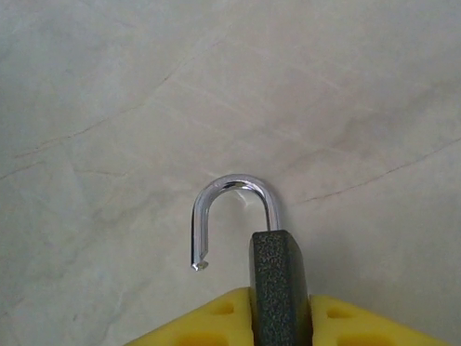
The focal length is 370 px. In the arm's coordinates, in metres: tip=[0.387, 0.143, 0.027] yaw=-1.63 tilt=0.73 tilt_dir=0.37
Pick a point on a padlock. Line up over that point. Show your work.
Padlock: pixel (281, 276)
Spot straight below the gripper: (303, 304)
Error right in the picture ≈ 0.006 m (as if seen from straight overhead; perspective puts the point's pixel left of the landing spot)
Error up in the picture ≈ 0.010 m
Picture right, in the arm's axes = (cos(yaw), sin(yaw)) = (cos(-1.63), sin(-1.63)) = (-0.059, -0.998)
Picture up, in the arm's axes = (-sin(yaw), cos(yaw)) = (0.998, -0.059)
Move = error right * picture right + error up * picture up = 0.006 * (-0.059, -0.998) + 0.010 * (0.998, -0.059) = (0.010, -0.007) m
Target = tip + move = (0.387, 0.143) + (0.010, -0.007) = (0.397, 0.136) m
Distance to move = sqrt(0.010^2 + (-0.007)^2) = 0.012 m
Lined up to begin with (within 0.02 m)? 0.012 < 0.02, so yes
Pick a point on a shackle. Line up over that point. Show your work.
Shackle: pixel (230, 195)
Spot straight below the gripper: (303, 304)
Error right in the picture ≈ -0.024 m
Error up in the picture ≈ 0.034 m
Picture right, in the arm's axes = (cos(yaw), sin(yaw)) = (cos(-1.63), sin(-1.63)) = (-0.059, -0.998)
Picture up, in the arm's axes = (-sin(yaw), cos(yaw)) = (0.998, -0.059)
Move = error right * picture right + error up * picture up = -0.024 * (-0.059, -0.998) + 0.034 * (0.998, -0.059) = (0.035, 0.022) m
Target = tip + move = (0.387, 0.143) + (0.035, 0.022) = (0.422, 0.165) m
Distance to move = sqrt(0.035^2 + 0.022^2) = 0.041 m
Lined up to begin with (within 0.02 m)? 0.041 >= 0.02, so no
